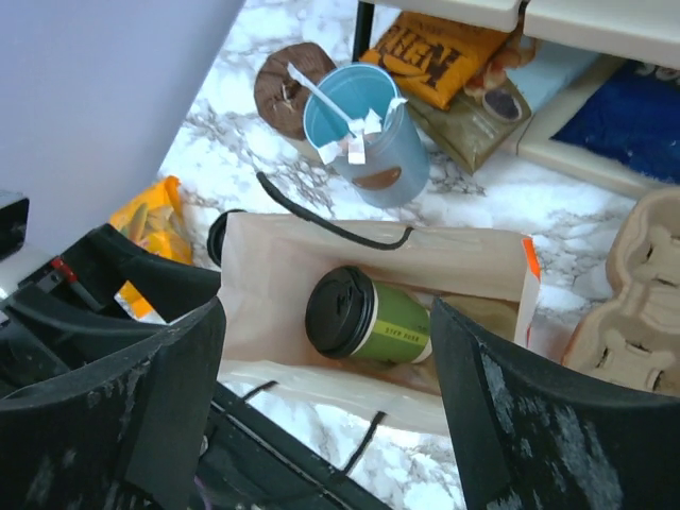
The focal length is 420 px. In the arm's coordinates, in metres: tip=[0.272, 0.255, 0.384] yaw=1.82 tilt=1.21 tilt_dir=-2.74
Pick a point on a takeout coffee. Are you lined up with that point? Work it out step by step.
Takeout coffee: pixel (359, 318)
Spot straight below the gripper: (461, 365)
Error right in the image ~ -0.062 m
Error up in the image ~ 0.034 m
Image right, in the arm's axes = (cos(yaw), sin(yaw)) = (cos(1.82), sin(1.82)) = (-0.247, 0.969)
Image up, in the arm's axes = (-sin(yaw), cos(yaw)) = (-0.969, -0.247)
Move = error right * image right + error up * image up = -0.062 * (-0.247, 0.969) + 0.034 * (-0.969, -0.247) = (-0.018, -0.068) m
New position = tip + move = (0.272, 0.255) + (-0.018, -0.068) = (0.254, 0.187) m
Length of the move = sqrt((-0.018)**2 + (-0.068)**2) = 0.070 m
Lined up (within 0.02 m)? 0.070 >= 0.02, so no
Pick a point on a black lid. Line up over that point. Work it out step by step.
Black lid: pixel (341, 300)
Spot straight below the gripper: (461, 365)
Error right in the image ~ -0.084 m
Error up in the image ~ 0.054 m
Image right, in the arm's axes = (cos(yaw), sin(yaw)) = (cos(1.82), sin(1.82)) = (-0.247, 0.969)
Image up, in the arm's axes = (-sin(yaw), cos(yaw)) = (-0.969, -0.247)
Move = error right * image right + error up * image up = -0.084 * (-0.247, 0.969) + 0.054 * (-0.969, -0.247) = (-0.032, -0.095) m
New position = tip + move = (0.272, 0.255) + (-0.032, -0.095) = (0.240, 0.160) m
Length of the move = sqrt((-0.032)**2 + (-0.095)**2) = 0.100 m
Lined up before the move (within 0.02 m)? 0.100 >= 0.02, so no
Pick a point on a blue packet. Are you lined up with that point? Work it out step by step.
Blue packet: pixel (627, 122)
Spot straight below the gripper: (461, 365)
Error right in the image ~ 0.191 m
Error up in the image ~ 0.221 m
Image right, in the arm's axes = (cos(yaw), sin(yaw)) = (cos(1.82), sin(1.82)) = (-0.247, 0.969)
Image up, in the arm's axes = (-sin(yaw), cos(yaw)) = (-0.969, -0.247)
Move = error right * image right + error up * image up = 0.191 * (-0.247, 0.969) + 0.221 * (-0.969, -0.247) = (-0.261, 0.130) m
New position = tip + move = (0.272, 0.255) + (-0.261, 0.130) = (0.011, 0.385) m
Length of the move = sqrt((-0.261)**2 + 0.130**2) = 0.292 m
Lined up (within 0.02 m)? 0.292 >= 0.02, so no
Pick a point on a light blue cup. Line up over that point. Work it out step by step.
Light blue cup: pixel (393, 175)
Spot straight below the gripper: (461, 365)
Error right in the image ~ -0.043 m
Error up in the image ~ 0.205 m
Image right, in the arm's axes = (cos(yaw), sin(yaw)) = (cos(1.82), sin(1.82)) = (-0.247, 0.969)
Image up, in the arm's axes = (-sin(yaw), cos(yaw)) = (-0.969, -0.247)
Move = error right * image right + error up * image up = -0.043 * (-0.247, 0.969) + 0.205 * (-0.969, -0.247) = (-0.188, -0.092) m
New position = tip + move = (0.272, 0.255) + (-0.188, -0.092) = (0.084, 0.163) m
Length of the move = sqrt((-0.188)**2 + (-0.092)**2) = 0.209 m
Lined up before the move (within 0.02 m)? 0.209 >= 0.02, so no
